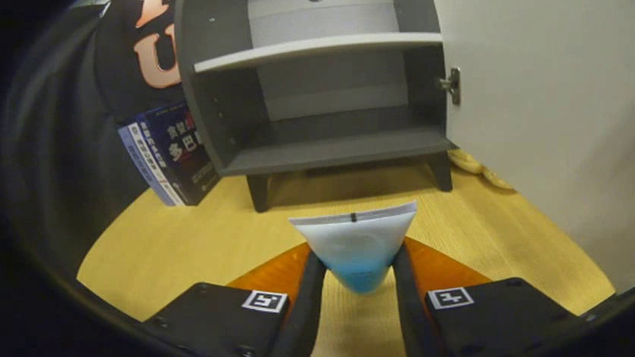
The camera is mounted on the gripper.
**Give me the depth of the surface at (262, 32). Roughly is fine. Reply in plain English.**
The z-distance from the camera to the surface at (262, 32) is 376 mm.

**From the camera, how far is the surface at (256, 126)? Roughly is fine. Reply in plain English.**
The distance between the lens and the surface at (256, 126) is 404 mm.

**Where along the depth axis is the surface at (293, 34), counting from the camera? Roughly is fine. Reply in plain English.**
Along the camera's viewing axis, the surface at (293, 34) is 377 mm out.

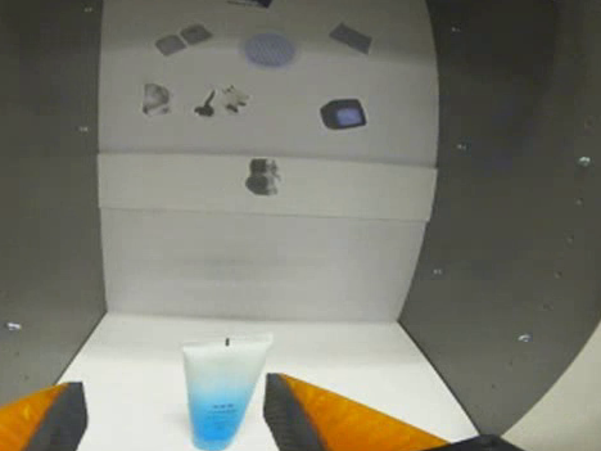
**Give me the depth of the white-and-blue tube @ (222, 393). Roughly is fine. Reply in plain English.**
The z-distance from the camera to the white-and-blue tube @ (222, 393) is 254 mm.

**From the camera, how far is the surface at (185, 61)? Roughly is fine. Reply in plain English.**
The distance between the lens and the surface at (185, 61) is 388 mm.

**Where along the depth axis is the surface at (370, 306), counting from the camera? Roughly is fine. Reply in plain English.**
Along the camera's viewing axis, the surface at (370, 306) is 501 mm out.

